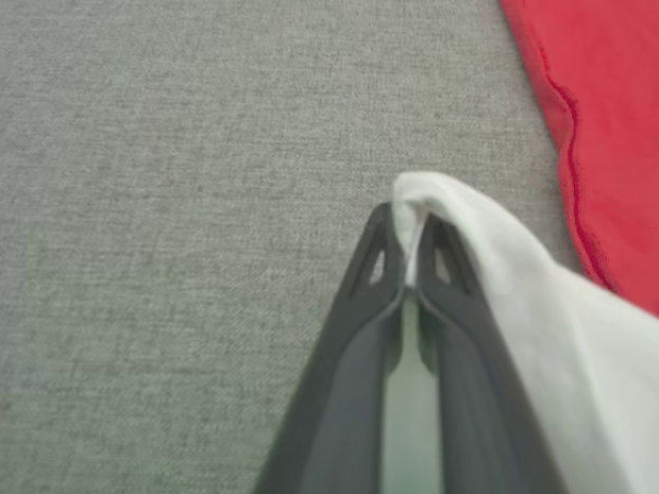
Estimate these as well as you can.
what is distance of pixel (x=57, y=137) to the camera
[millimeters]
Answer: Depth: 151 mm.
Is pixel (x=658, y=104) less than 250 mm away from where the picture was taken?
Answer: yes
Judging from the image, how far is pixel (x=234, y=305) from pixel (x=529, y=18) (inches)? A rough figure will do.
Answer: About 5 in.
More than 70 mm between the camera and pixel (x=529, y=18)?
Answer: yes
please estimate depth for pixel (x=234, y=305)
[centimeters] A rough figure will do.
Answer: Pixel (x=234, y=305) sits about 12 cm away.
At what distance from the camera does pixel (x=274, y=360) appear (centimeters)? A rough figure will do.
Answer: Depth: 12 cm.
